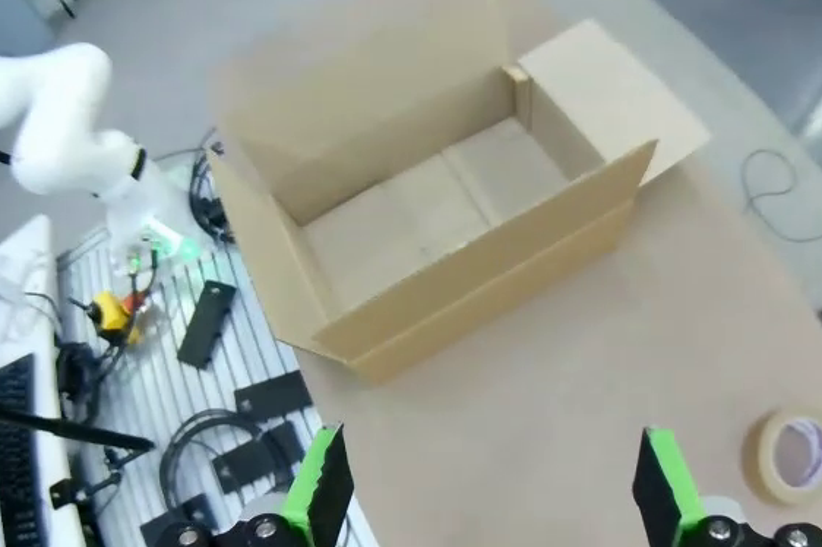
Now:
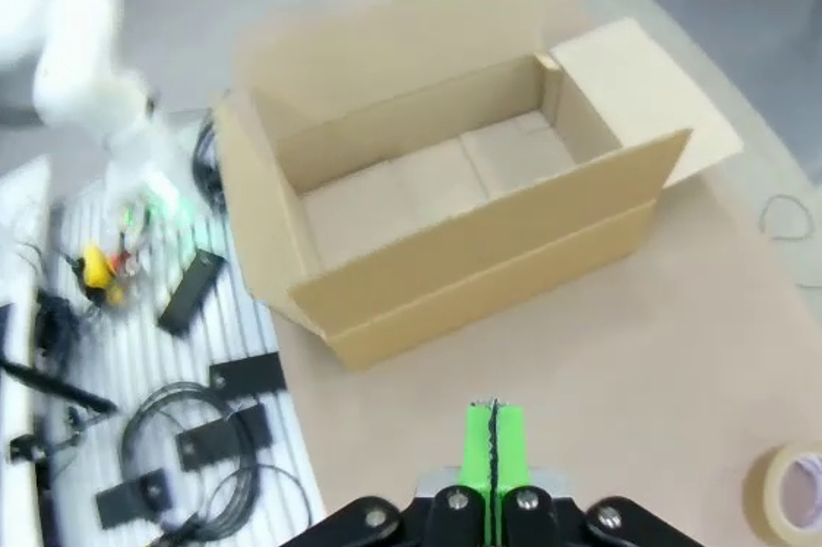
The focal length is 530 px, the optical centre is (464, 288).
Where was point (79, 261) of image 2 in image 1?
[92, 305]
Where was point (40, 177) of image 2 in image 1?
[41, 230]
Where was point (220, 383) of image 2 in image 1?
[246, 407]
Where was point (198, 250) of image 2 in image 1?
[207, 281]
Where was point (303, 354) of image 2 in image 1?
[327, 376]
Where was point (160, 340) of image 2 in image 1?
[182, 372]
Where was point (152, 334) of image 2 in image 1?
[174, 367]
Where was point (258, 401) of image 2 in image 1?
[285, 419]
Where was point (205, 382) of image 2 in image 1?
[232, 407]
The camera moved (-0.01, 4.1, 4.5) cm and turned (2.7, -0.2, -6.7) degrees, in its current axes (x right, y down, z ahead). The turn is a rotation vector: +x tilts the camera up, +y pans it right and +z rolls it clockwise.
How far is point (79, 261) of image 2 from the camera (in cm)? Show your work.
In image 1: (92, 305)
Lens distortion: too large to triangulate
Estimated depth ≈ 71.3 cm
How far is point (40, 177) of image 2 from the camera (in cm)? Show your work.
In image 1: (41, 230)
Lens distortion: too large to triangulate
Estimated depth ≈ 83.9 cm
